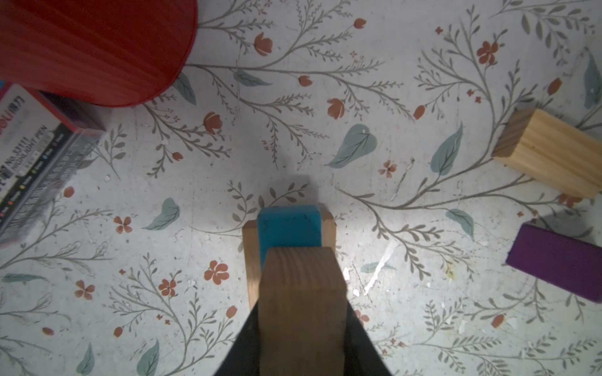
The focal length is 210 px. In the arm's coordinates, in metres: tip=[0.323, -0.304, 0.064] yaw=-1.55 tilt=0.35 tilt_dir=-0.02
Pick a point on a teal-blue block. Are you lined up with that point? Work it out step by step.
Teal-blue block: at (289, 226)
Spot straight below the gripper: (299, 310)
Offset right in the picture ≈ -0.004 m
Offset up in the picture ≈ 0.034 m
Picture right, in the arm's axes = (cos(yaw), sin(yaw)) = (cos(-1.55), sin(-1.55)) = (0.021, -1.000)
Picture up, in the arm's axes = (-sin(yaw), cos(yaw)) = (1.000, 0.021)
Move = offset right · picture right + offset up · picture up = -0.004 · (0.021, -1.000) + 0.034 · (1.000, 0.021) = (0.034, 0.005) m
Target = tip + move = (0.323, -0.304) + (0.034, 0.005) = (0.357, -0.299) m
Distance to move = √(0.034² + 0.005²) = 0.034 m
Lined up (within 0.02 m)? 0.034 ≥ 0.02, so no
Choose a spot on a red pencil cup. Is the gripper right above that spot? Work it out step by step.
Red pencil cup: at (103, 52)
Spot straight below the gripper: (299, 310)
Offset right in the picture ≈ -0.081 m
Offset up in the picture ≈ 0.103 m
Picture right, in the arm's axes = (cos(yaw), sin(yaw)) = (cos(-1.55), sin(-1.55)) = (0.021, -1.000)
Picture up, in the arm's axes = (-sin(yaw), cos(yaw)) = (1.000, 0.021)
Move = offset right · picture right + offset up · picture up = -0.081 · (0.021, -1.000) + 0.103 · (1.000, 0.021) = (0.101, 0.083) m
Target = tip + move = (0.323, -0.304) + (0.101, 0.083) = (0.424, -0.221) m
Distance to move = √(0.101² + 0.083²) = 0.131 m
Lined up (within 0.02 m)? 0.131 ≥ 0.02, so no
